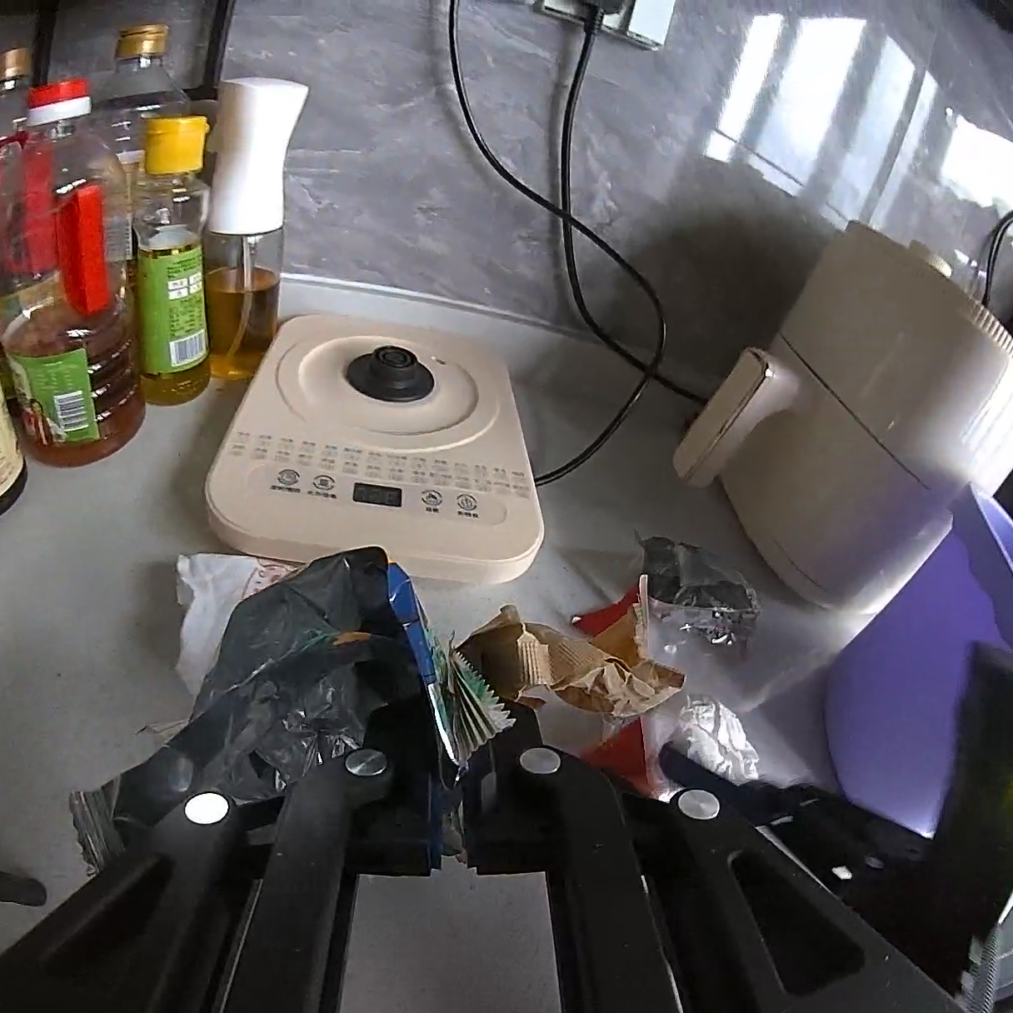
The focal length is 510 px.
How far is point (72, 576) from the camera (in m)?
0.201
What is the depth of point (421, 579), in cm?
25.3
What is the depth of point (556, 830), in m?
0.067
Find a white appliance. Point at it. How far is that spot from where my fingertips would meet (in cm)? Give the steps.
Where the fingertips would meet: pixel (444, 669), depth ≈ 13.1 cm
White appliance: pixel (365, 434), depth ≈ 27.6 cm
Ahead = object depth − fingertip depth = 27.6 − 13.1 = 14.5 cm
Right of the fingertips ≈ -4.4 cm
Down from the fingertips ≈ -9.0 cm
Total distance = √(ahead² + right² + down²) = √(14.5² + (-4.4)² + (-9.0)²) = 17.6 cm
